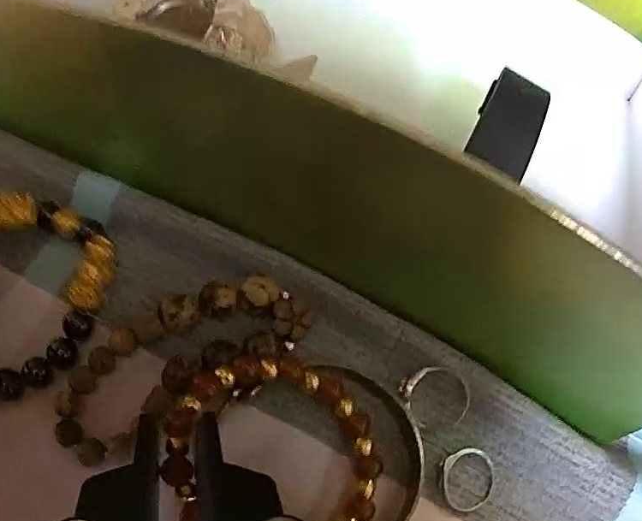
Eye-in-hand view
- Guess how far pixel (x=452, y=280) is from the lens.
Options: 79 mm | 132 mm | 47 mm | 28 mm
- 132 mm
- In three-dimensional space, how far apart are pixel (x=604, y=299) and pixel (x=523, y=478)?
Options: 66 mm | 46 mm | 95 mm
- 66 mm
- Please estimate how far pixel (x=228, y=252) lies from pixel (x=238, y=183).
Options: 26 mm | 48 mm
- 26 mm
- I wonder if pixel (x=533, y=329) is further away from the camera than pixel (x=228, y=252).
Options: No | Yes
- No
- quick check: pixel (x=175, y=333) or pixel (x=604, y=299) closer to cam?
Options: pixel (x=604, y=299) | pixel (x=175, y=333)
- pixel (x=604, y=299)
- How far is pixel (x=533, y=329) located from pixel (x=452, y=280)?
Options: 15 mm | 47 mm | 26 mm
- 26 mm
